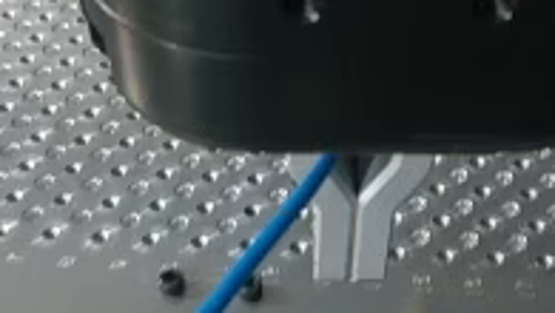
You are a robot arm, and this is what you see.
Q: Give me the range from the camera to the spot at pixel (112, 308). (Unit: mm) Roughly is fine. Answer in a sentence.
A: The distance between the camera and the spot at pixel (112, 308) comes out to 319 millimeters.
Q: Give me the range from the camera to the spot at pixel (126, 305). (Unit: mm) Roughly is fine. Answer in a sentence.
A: The distance between the camera and the spot at pixel (126, 305) comes out to 321 millimeters.
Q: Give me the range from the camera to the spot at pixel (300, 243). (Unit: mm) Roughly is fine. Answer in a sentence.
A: The distance between the camera and the spot at pixel (300, 243) comes out to 348 millimeters.
